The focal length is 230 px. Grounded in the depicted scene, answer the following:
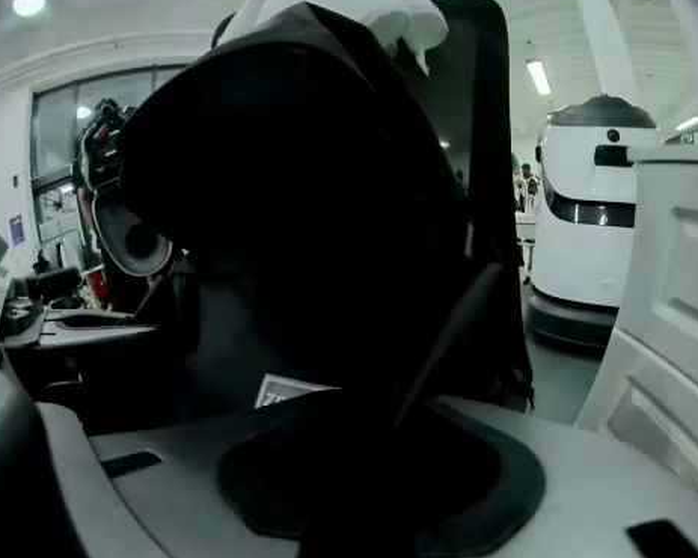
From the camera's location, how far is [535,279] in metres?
0.829

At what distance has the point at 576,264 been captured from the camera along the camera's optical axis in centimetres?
63.8

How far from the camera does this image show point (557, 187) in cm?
65.2

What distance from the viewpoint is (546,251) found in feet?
2.454

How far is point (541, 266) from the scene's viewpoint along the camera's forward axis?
0.783m

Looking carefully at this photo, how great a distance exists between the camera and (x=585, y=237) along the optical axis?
590 millimetres

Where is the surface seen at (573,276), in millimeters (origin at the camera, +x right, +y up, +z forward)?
(900, 11, 656)

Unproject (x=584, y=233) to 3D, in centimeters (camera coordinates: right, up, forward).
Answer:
(89.4, 18.5, 59.1)

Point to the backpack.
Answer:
(287,190)

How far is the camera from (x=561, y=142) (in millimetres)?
579

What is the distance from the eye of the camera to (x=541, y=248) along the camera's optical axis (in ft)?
2.544
